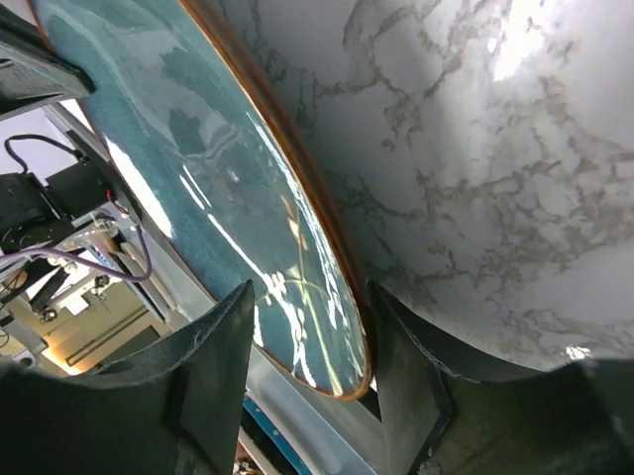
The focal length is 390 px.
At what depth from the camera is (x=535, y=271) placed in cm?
8.8

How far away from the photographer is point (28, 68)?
191 millimetres

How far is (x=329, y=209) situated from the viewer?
0.101 m

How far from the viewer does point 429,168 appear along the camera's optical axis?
94mm

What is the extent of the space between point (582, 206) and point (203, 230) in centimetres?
20.2

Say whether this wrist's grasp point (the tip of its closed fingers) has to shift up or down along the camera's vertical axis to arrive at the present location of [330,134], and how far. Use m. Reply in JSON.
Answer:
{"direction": "up", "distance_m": 0.052}

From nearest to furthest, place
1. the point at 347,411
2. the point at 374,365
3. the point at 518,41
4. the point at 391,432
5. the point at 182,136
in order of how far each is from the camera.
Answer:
the point at 518,41 → the point at 391,432 → the point at 374,365 → the point at 182,136 → the point at 347,411

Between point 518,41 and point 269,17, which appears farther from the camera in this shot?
point 269,17

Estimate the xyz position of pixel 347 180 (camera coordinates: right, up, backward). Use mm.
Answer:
(10, 18, -122)

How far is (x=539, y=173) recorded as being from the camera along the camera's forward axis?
2.89 inches

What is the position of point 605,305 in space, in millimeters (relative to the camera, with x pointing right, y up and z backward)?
(60, -14, -79)

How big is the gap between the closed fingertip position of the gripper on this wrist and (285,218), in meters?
0.033

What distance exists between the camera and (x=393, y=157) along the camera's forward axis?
0.101 m

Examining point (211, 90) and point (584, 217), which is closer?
point (584, 217)

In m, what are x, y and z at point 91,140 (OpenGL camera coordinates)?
(-0.286, 0.126, -0.492)

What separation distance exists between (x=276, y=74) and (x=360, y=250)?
0.215 feet

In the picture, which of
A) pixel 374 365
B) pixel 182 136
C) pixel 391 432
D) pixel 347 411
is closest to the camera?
pixel 391 432

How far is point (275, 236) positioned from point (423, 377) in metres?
0.116

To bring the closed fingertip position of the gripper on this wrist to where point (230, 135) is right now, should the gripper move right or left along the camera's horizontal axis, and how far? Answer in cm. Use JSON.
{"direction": "left", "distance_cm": 3.1}

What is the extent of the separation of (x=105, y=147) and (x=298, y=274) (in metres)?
0.163

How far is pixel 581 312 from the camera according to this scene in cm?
8.4

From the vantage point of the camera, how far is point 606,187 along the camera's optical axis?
66 mm

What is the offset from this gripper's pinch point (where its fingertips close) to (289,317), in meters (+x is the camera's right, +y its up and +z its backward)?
(-0.011, -0.021, -0.055)

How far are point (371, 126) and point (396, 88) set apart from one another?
0.56 inches

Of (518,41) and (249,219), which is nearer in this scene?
(518,41)

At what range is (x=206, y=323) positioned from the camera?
0.103m

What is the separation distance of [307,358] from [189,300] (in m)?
0.508
